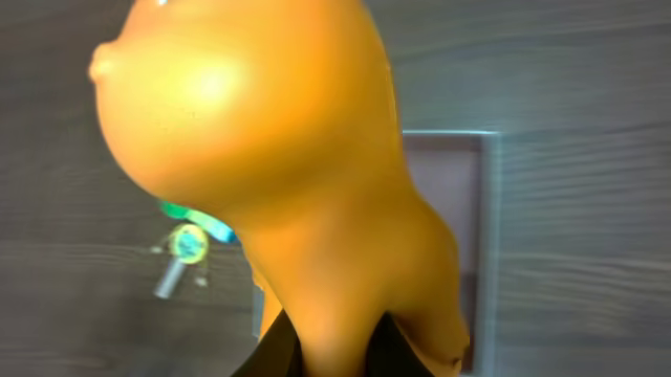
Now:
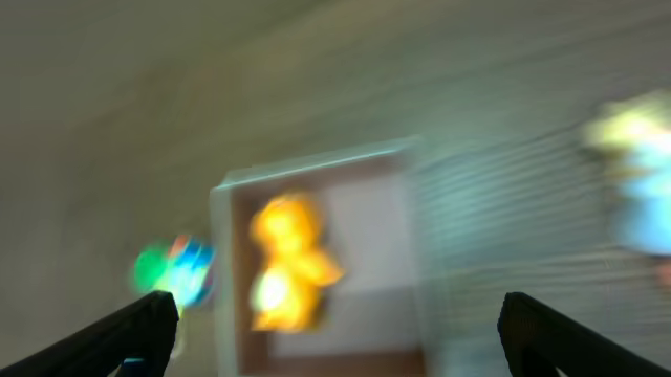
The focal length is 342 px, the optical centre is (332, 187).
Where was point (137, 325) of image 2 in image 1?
on the gripper
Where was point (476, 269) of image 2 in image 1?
[520, 256]
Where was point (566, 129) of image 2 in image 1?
[660, 124]
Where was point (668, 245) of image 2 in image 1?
out of view
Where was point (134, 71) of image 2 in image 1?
out of view
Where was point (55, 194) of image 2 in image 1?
[80, 104]
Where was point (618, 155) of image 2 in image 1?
out of view
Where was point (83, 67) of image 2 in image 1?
out of view
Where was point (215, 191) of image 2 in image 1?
hidden
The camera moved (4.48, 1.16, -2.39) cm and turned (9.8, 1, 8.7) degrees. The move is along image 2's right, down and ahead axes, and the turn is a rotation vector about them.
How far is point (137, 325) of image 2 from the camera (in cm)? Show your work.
In image 1: it moves with the camera, so can't triangulate
Estimated depth ≈ 7.9 cm
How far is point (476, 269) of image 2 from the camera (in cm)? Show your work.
In image 1: (520, 256)
Lens distortion: small
Corrected for the turn = (520, 256) rotated by (-9.8, -1, -8.7) degrees = (533, 288)
Parallax in x = 533 − 476 = 57 px
Pixels from centre = 533 − 332 = 201 px
Depth = (focal length × move right − pixels from centre × move ahead) ÷ parallax = (342 × 4.48 − 201 × (-2.39)) ÷ 57 = (1532.16 − (-480.39)) ÷ 57 = 2012.55 ÷ 57 = 35.3 cm
